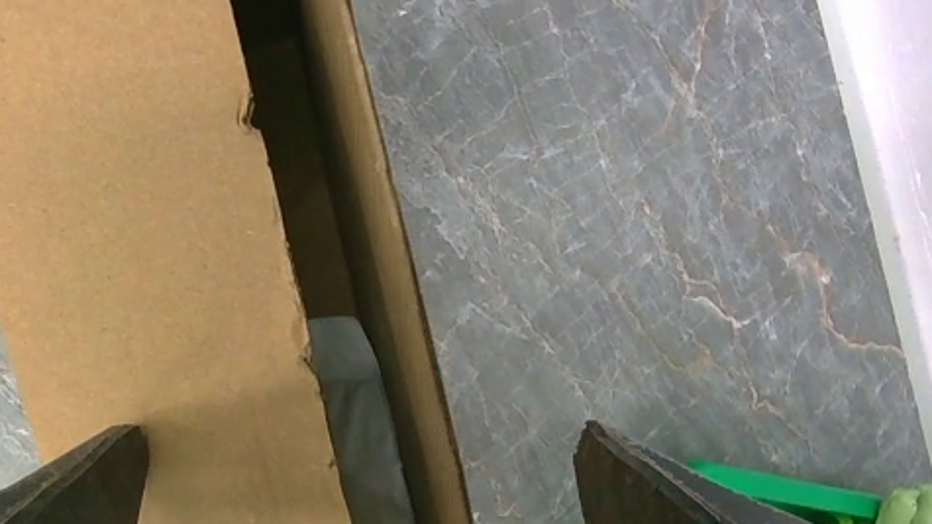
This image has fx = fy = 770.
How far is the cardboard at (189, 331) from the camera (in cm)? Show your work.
Physical span ≈ 5.7 cm
Edge pixels: (17, 380), (297, 301)
Span in pixels = √((297 − 17)² + (380 − 301)²) = 291 px
Distance = focal length × physical span / span in pixels = 770 × 5.7 / 291 = 15.1 cm
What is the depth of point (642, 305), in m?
0.396
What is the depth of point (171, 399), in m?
0.151
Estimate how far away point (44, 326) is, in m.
0.148
